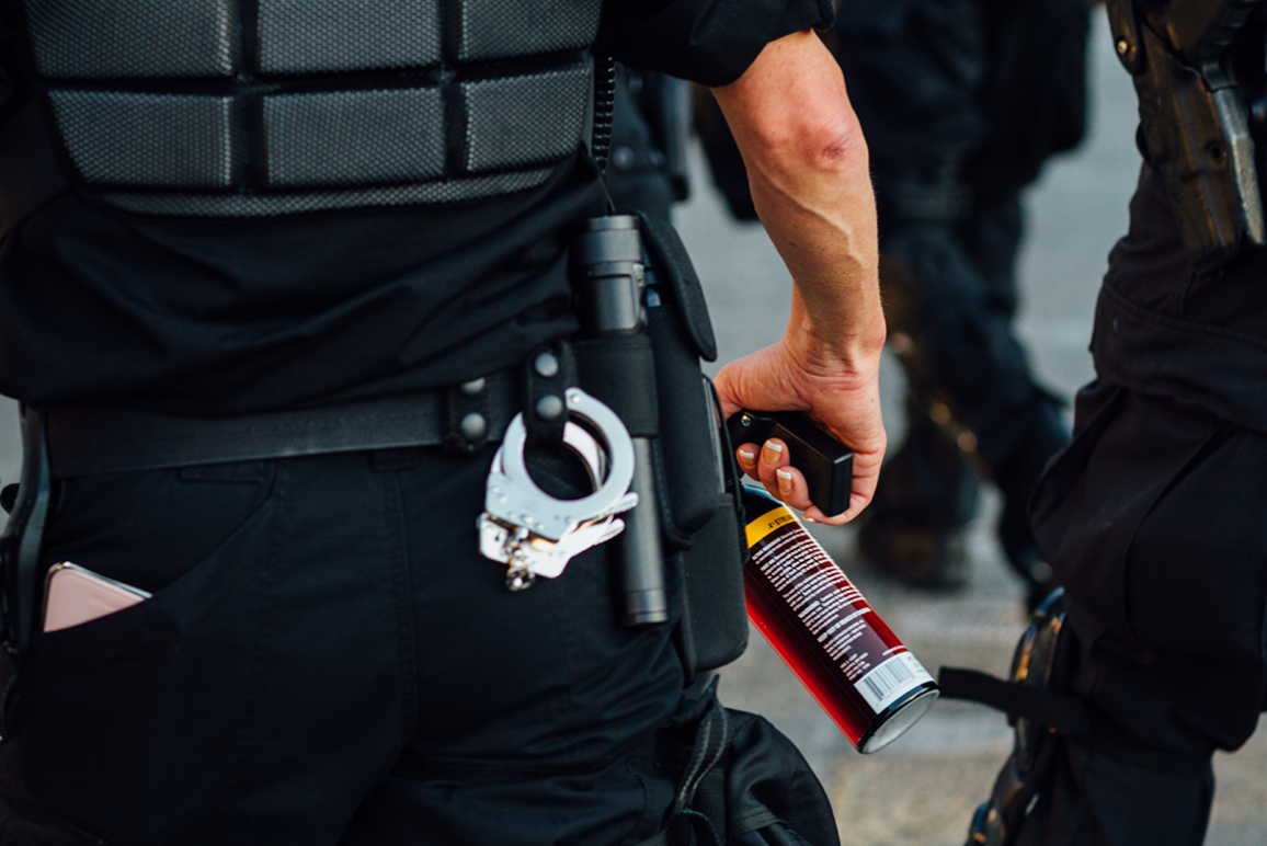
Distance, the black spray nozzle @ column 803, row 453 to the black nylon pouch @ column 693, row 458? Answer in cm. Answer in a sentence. The estimated distance from the black nylon pouch @ column 693, row 458 to the black spray nozzle @ column 803, row 453 is 18.5 centimeters.
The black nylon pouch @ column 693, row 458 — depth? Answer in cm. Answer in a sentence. The distance from the camera to the black nylon pouch @ column 693, row 458 comes out to 120.0 centimeters.
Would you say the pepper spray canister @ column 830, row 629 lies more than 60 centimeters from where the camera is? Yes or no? Yes.
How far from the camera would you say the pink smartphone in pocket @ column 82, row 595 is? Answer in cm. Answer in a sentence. The depth of the pink smartphone in pocket @ column 82, row 595 is 109.2 centimeters.
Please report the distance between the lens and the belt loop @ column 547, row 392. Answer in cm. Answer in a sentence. The depth of the belt loop @ column 547, row 392 is 114.2 centimeters.
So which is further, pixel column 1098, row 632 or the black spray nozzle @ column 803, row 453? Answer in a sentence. Comparing the black spray nozzle @ column 803, row 453 and pixel column 1098, row 632, the more distant object is pixel column 1098, row 632.
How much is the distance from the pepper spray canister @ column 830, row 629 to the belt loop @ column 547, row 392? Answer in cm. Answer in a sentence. Between the pepper spray canister @ column 830, row 629 and the belt loop @ column 547, row 392, the distance is 30.1 centimeters.
